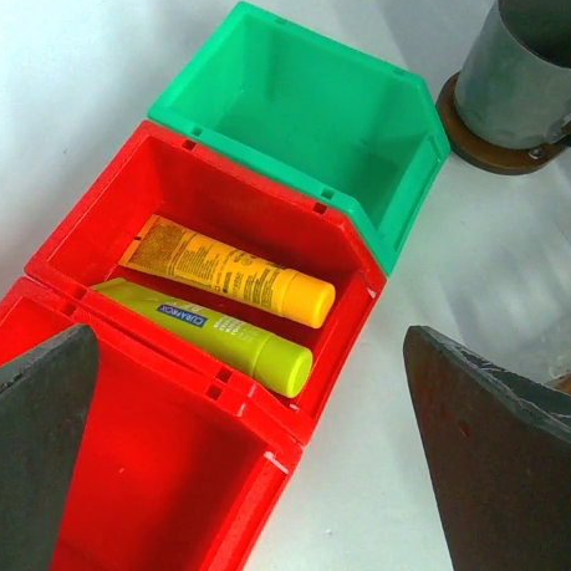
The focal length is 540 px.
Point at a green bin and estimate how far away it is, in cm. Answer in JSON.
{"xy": [309, 111], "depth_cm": 42.0}
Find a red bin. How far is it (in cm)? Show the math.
Location: (97, 217)
Edge pixels: (92, 187), (352, 346)
Size in pixels = √((352 − 92)² + (346 − 187)²) = 305 px
Real size ≈ 18.3 cm
Distance = focal length × real size / size in pixels = 540 × 18.3 / 305 = 32.4 cm
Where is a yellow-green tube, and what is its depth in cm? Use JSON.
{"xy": [222, 334], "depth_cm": 29.8}
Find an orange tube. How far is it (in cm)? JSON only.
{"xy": [228, 270], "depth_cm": 33.5}
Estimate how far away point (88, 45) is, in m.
0.468
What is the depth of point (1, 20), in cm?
47.8
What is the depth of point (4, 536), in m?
0.094
